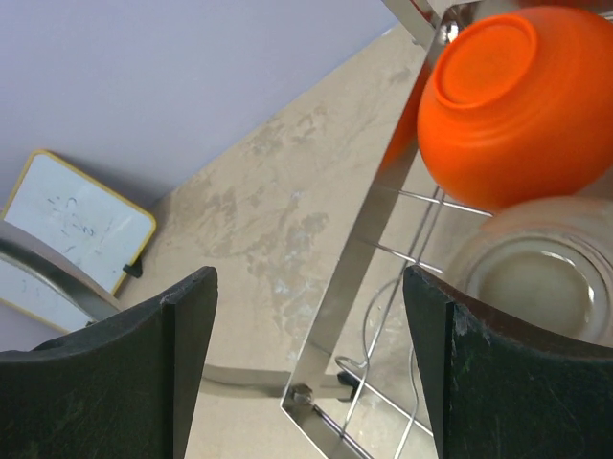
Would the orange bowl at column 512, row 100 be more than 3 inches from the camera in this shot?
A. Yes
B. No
A
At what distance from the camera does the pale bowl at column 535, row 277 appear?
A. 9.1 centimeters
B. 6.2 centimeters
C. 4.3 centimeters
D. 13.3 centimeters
D
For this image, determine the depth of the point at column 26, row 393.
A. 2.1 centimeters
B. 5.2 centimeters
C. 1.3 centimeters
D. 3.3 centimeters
B
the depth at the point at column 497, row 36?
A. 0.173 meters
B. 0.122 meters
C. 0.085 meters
A
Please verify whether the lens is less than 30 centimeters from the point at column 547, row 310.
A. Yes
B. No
A
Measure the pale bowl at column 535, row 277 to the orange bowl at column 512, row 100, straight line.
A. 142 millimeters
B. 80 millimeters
B
